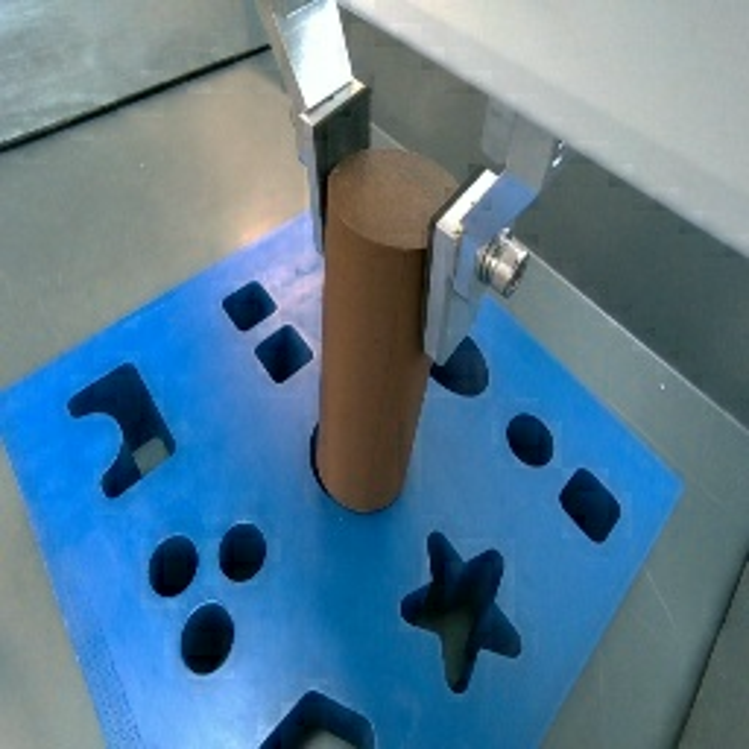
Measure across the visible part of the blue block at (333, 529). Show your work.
Physical span ≈ 23.4 cm
Edges: (85, 671), (580, 388)
Apparent span = √((580 - 85)² + (671 - 388)²) = 570 px
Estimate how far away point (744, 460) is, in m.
0.284
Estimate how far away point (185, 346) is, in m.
0.231
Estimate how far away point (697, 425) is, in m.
0.295
